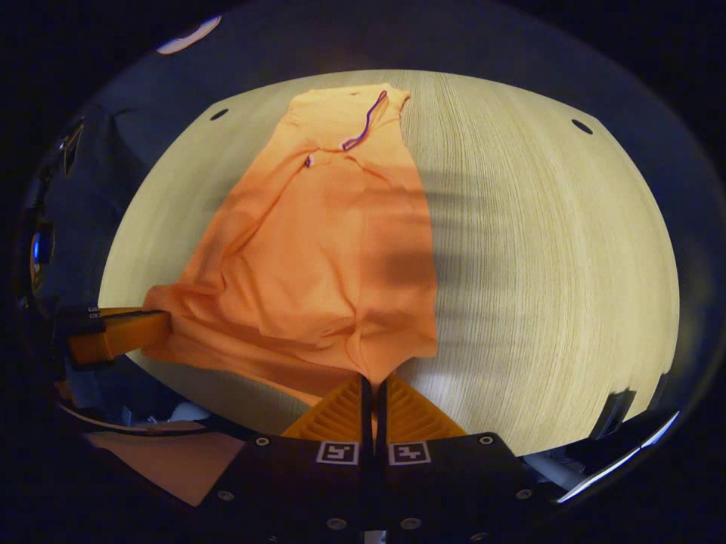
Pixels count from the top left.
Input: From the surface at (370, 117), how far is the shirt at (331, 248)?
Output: 22.9 centimeters
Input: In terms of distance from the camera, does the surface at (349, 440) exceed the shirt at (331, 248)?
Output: no
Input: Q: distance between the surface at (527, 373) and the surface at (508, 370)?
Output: 2.2 centimeters
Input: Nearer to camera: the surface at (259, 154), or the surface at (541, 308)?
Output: the surface at (541, 308)
